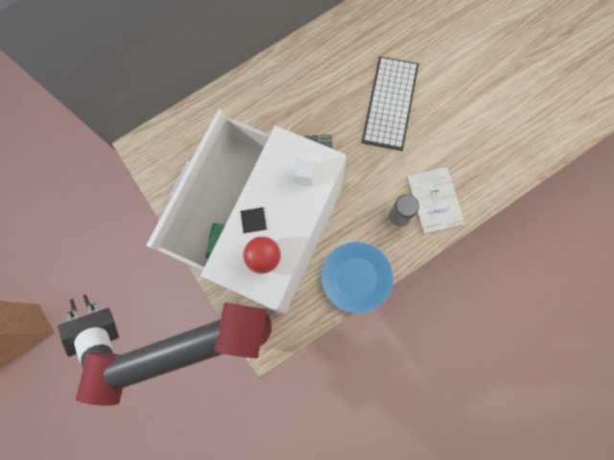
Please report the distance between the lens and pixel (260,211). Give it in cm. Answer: 106
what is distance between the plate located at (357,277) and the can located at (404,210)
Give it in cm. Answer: 24
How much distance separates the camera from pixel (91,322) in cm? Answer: 106
